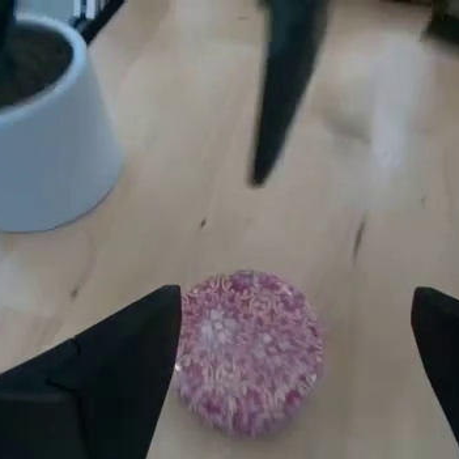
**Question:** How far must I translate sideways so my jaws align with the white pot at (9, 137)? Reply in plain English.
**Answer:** For the fingers to line up with the white pot at (9, 137), the hand should shift 0.123 meters to the left.

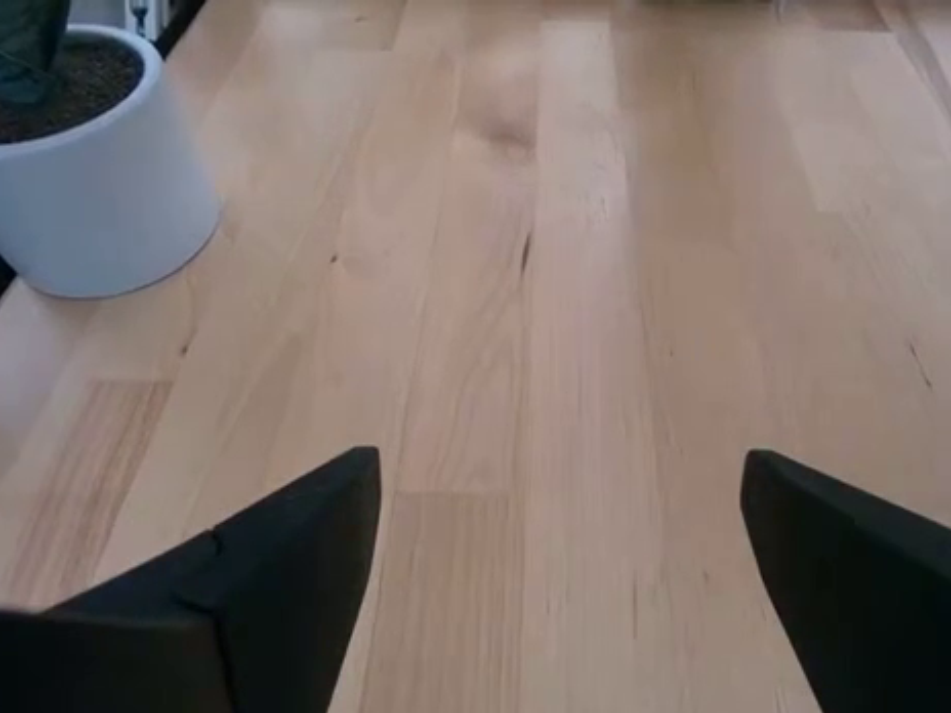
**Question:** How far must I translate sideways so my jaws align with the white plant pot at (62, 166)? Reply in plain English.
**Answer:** For the fingers to line up with the white plant pot at (62, 166), the hand should shift 0.174 meters to the left.

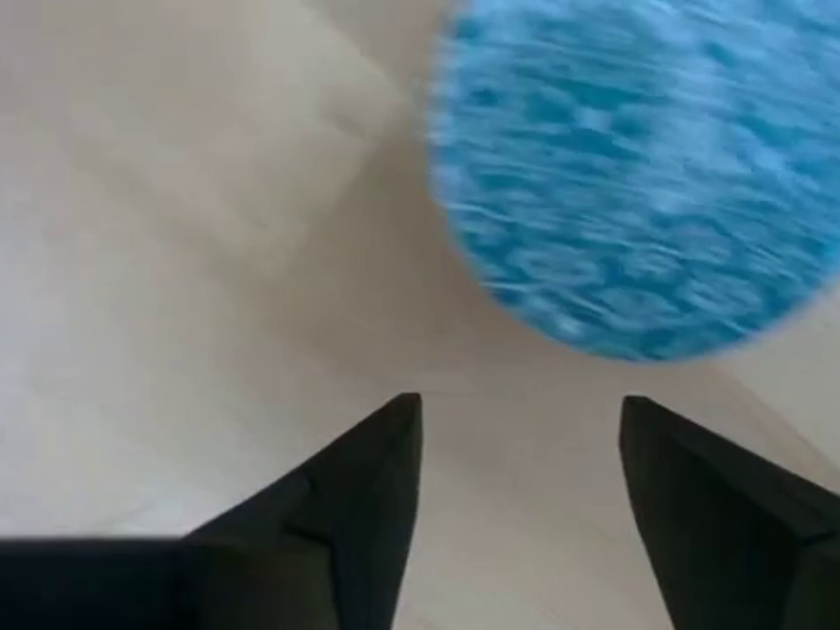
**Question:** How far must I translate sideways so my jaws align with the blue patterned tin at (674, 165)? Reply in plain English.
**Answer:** For the fingers to line up with the blue patterned tin at (674, 165), the hand should shift 0.016 meters to the right.

